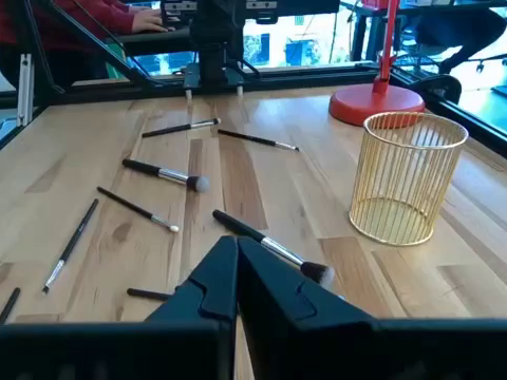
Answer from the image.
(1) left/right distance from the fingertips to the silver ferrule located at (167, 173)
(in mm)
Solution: Left 64 mm.
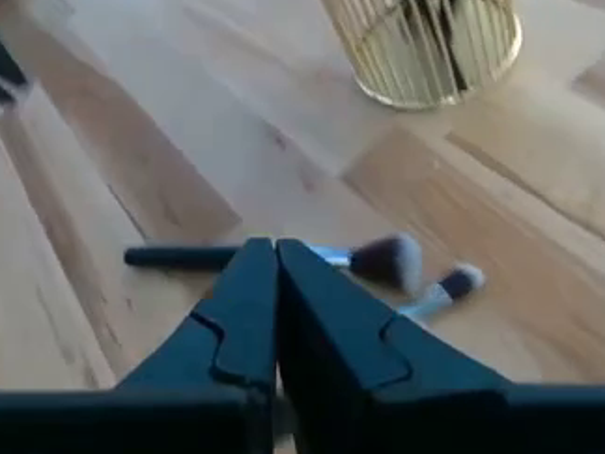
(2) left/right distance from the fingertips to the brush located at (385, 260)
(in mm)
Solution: Right 49 mm.
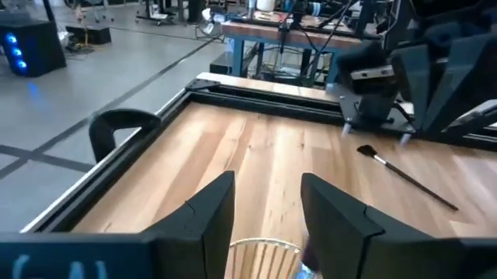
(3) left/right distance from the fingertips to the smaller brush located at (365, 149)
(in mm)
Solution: Right 178 mm.
